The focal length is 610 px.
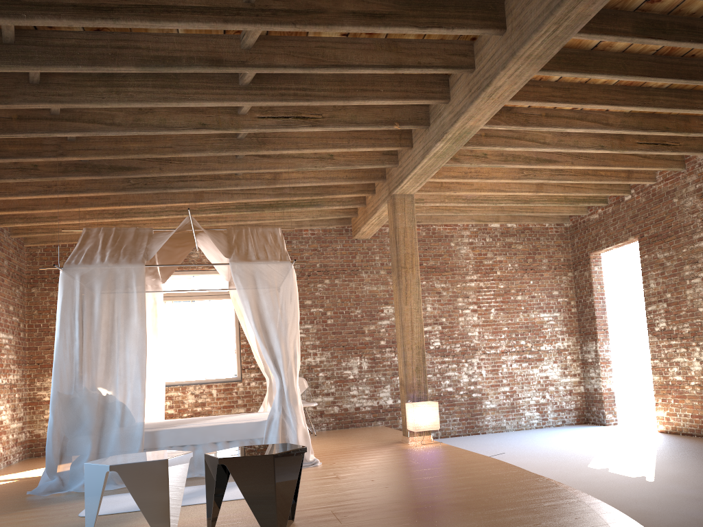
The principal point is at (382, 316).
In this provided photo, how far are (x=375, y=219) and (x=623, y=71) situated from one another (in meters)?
4.18

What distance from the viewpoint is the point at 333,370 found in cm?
989

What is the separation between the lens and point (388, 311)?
1023 cm

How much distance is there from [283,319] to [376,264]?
13.7 feet

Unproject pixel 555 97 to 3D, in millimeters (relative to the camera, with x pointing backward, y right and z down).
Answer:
(-5931, 1696, -2144)

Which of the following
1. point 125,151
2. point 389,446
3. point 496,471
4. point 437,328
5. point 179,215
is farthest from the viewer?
point 437,328

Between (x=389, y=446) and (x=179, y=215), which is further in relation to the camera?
(x=179, y=215)

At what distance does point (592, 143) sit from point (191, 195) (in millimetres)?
5081

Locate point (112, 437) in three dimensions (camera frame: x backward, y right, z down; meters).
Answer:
(-5.69, -2.53, 1.14)

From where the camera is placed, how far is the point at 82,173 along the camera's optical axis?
643 centimetres

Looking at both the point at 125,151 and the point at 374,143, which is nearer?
the point at 125,151

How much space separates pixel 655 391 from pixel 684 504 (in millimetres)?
4734

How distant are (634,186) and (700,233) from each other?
160cm

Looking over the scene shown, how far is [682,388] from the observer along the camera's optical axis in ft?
28.2

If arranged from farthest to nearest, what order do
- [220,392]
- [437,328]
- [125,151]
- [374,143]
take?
[437,328] → [220,392] → [374,143] → [125,151]

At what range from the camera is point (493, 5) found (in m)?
4.51

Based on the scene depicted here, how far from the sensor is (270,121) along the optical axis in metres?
5.79

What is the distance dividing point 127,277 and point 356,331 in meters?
4.68

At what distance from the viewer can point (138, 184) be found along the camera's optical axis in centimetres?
713

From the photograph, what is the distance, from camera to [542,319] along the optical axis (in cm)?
1093

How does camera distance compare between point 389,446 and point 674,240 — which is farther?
point 674,240

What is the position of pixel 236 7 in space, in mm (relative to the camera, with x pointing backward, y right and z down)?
(-4017, -972, -2049)

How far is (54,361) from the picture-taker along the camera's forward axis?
18.4 ft
